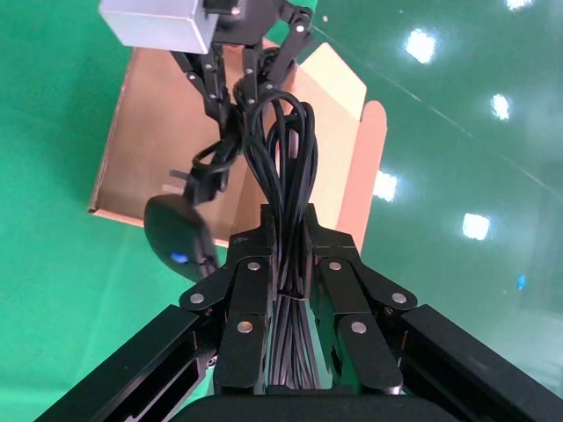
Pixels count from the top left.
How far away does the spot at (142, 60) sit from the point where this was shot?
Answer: 41.3 centimeters
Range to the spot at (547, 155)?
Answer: 94.0 centimeters
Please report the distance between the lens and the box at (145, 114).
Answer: 41.8 centimeters
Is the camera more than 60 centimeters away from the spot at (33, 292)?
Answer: no
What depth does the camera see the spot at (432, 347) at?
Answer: 8.9 centimeters
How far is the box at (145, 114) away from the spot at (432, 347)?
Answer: 40.2 centimeters
